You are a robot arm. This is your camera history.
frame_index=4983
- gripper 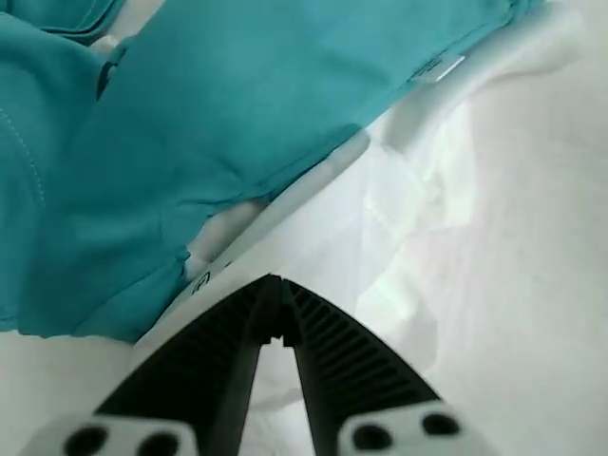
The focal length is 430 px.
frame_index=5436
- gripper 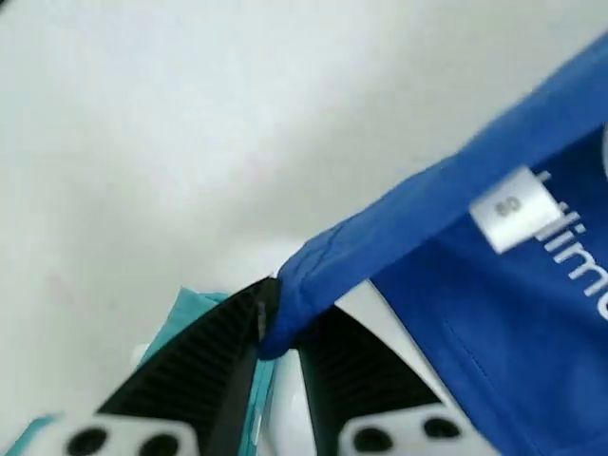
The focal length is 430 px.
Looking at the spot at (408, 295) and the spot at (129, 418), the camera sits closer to the spot at (129, 418).
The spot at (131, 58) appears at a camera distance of 8.6 inches.
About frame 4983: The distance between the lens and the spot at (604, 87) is 6.5 inches.
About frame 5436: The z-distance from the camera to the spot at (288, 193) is 8.3 inches.
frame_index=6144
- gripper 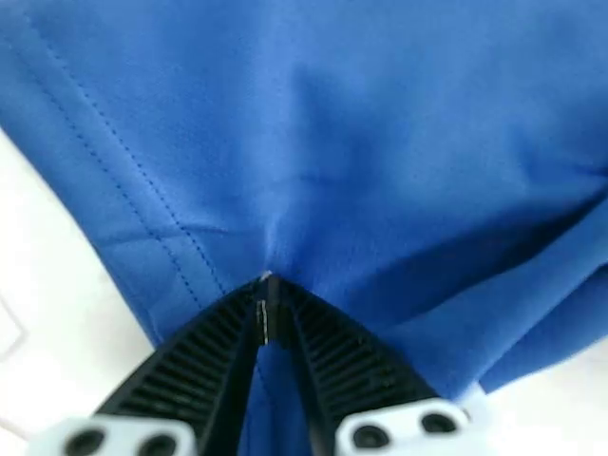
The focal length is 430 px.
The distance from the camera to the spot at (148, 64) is 4.3 inches.
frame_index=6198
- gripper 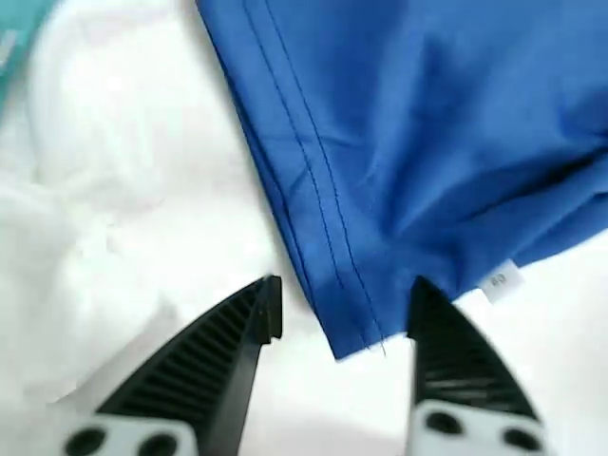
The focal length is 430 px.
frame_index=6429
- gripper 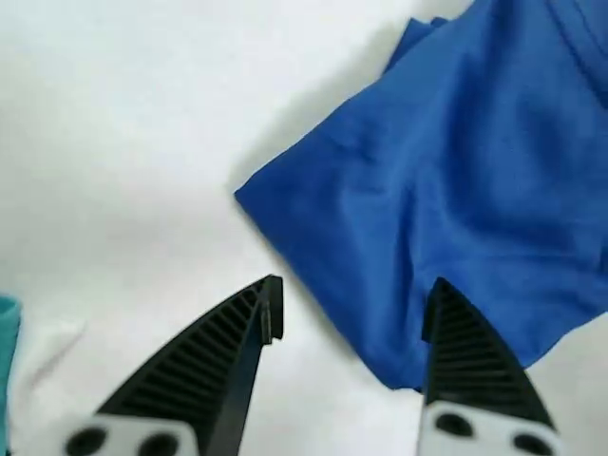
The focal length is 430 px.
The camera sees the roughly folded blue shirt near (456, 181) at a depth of 7.5 inches.
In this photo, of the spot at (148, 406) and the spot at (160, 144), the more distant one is the spot at (160, 144).
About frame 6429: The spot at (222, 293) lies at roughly 8.3 inches from the camera.
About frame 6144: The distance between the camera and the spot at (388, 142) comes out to 4.6 inches.
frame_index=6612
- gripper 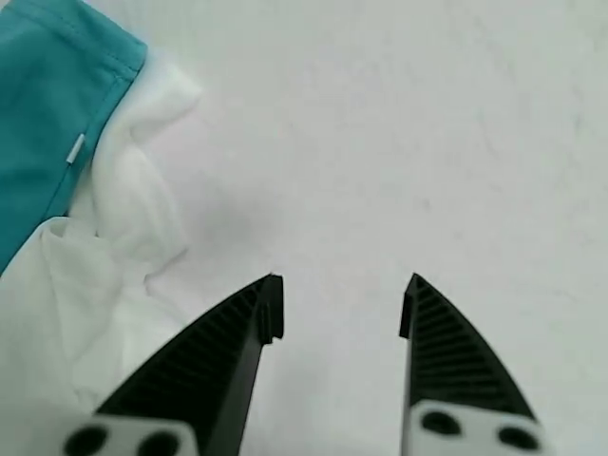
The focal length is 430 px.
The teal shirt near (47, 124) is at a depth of 7.2 inches.
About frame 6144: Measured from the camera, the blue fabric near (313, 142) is 4.6 inches away.
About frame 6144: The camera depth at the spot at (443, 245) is 5.0 inches.
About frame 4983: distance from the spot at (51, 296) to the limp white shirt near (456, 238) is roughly 6.6 inches
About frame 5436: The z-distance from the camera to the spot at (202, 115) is 8.4 inches.
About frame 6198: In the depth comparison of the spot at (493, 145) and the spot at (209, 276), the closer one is the spot at (493, 145).
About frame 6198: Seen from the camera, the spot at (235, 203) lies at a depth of 6.4 inches.
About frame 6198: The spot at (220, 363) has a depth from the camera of 3.7 inches.
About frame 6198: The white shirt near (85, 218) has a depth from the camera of 6.3 inches.
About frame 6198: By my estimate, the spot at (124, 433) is 2.8 inches from the camera.
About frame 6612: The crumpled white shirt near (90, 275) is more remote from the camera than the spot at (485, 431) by 4.9 inches.
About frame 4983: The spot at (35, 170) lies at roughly 6.8 inches from the camera.
